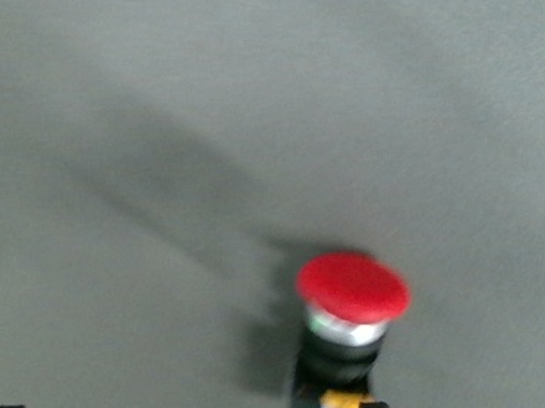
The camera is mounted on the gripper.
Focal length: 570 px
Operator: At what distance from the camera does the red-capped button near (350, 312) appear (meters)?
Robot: Close to 0.192m.
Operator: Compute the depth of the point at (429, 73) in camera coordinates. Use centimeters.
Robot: 19.3cm or so.
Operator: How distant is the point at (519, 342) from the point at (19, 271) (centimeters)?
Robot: Around 20.6cm, point to point.
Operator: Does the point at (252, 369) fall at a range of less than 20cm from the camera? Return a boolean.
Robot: False
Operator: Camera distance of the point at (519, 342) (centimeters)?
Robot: Around 22.8cm.
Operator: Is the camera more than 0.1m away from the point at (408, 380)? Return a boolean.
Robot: True
